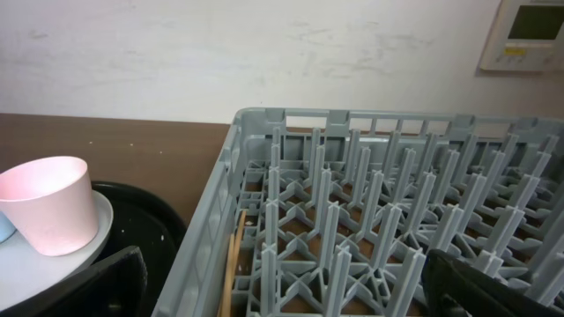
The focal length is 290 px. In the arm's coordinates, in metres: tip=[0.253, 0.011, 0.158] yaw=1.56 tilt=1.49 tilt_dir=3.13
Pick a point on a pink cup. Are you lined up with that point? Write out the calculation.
Pink cup: pixel (48, 207)
Where the gripper would land if lowered straight down: below the picture
Error right in the picture ≈ -0.208 m
Error up in the picture ≈ 0.135 m
Picture right, in the arm's axes = (cos(yaw), sin(yaw)) = (cos(1.56), sin(1.56)) = (0.011, 1.000)
Picture up, in the arm's axes = (-sin(yaw), cos(yaw)) = (-1.000, 0.011)
Move = error right * picture right + error up * picture up = -0.208 * (0.011, 1.000) + 0.135 * (-1.000, 0.011) = (-0.137, -0.207) m
Goal = tip + move = (0.253, 0.011) + (-0.137, -0.207) = (0.116, -0.196) m
Distance to move = sqrt((-0.137)^2 + (-0.207)^2) = 0.248 m
Lined up (within 0.02 m)? 0.248 >= 0.02, so no
